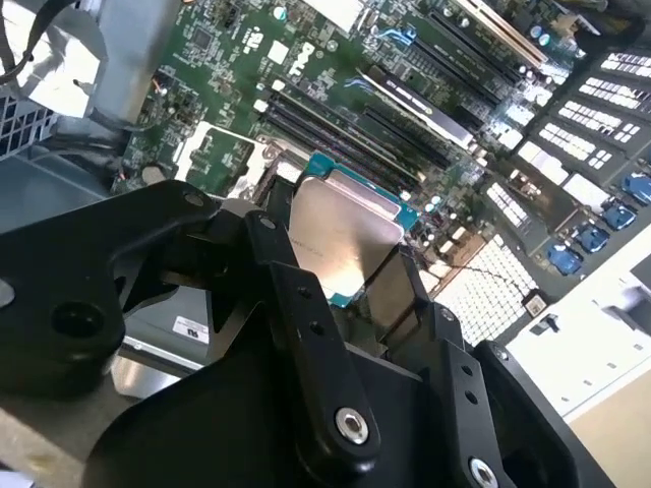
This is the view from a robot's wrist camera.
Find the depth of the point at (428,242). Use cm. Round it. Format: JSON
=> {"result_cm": 39}
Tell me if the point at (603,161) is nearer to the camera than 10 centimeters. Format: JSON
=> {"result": false}
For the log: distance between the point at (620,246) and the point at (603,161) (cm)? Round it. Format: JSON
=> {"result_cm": 6}
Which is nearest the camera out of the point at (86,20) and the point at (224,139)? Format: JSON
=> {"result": "point at (86,20)"}
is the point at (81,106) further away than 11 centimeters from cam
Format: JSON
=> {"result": true}
